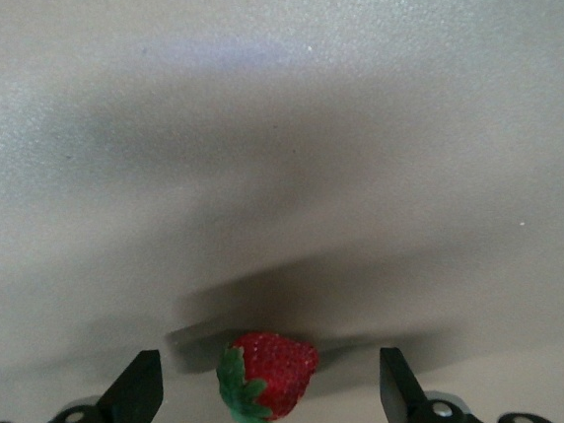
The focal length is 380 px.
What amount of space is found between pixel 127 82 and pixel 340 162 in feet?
0.22

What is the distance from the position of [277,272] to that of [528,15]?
107mm

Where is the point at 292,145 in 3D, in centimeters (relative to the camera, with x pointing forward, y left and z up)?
(11.8, -0.3, 2.0)

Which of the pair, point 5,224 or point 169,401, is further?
point 169,401

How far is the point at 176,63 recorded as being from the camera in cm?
11.2

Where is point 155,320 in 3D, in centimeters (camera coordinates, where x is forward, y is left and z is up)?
(14.6, 4.8, -4.2)

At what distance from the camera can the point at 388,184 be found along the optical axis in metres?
0.12

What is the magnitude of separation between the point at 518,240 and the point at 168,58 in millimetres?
126

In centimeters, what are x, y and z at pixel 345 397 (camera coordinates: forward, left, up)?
(15.5, -2.6, -7.7)

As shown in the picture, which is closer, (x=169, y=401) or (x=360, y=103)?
(x=360, y=103)

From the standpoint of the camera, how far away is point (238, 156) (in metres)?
0.12

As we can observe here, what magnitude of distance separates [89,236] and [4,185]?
0.03 meters

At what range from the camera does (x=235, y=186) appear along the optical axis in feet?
0.41

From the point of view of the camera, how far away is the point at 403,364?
0.430 ft

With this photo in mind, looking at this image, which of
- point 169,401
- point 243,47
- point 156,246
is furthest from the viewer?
point 169,401

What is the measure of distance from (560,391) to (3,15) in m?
0.23

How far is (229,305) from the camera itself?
14.1 centimetres

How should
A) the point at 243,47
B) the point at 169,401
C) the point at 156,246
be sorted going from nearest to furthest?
1. the point at 243,47
2. the point at 156,246
3. the point at 169,401

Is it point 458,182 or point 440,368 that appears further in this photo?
point 440,368

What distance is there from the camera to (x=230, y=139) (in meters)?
0.12

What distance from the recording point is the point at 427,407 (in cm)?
10.4

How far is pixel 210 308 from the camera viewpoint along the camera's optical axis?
0.14 metres

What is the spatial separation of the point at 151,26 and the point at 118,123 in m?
0.03
